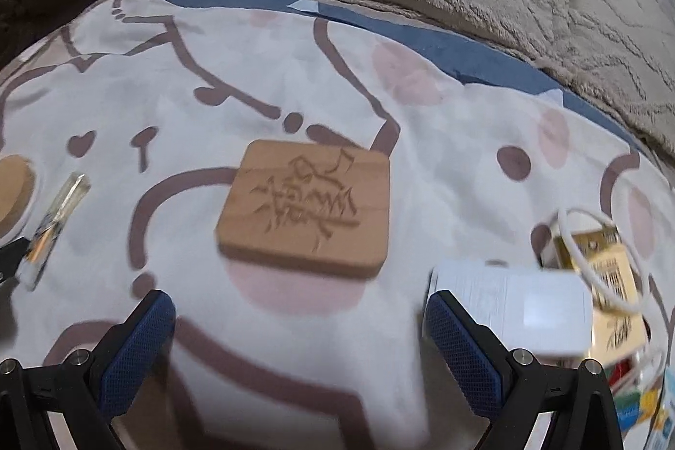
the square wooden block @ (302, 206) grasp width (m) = 0.073
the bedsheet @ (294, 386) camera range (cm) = 10.0
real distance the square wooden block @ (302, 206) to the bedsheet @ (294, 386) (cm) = 7.6
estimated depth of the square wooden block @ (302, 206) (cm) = 13.3
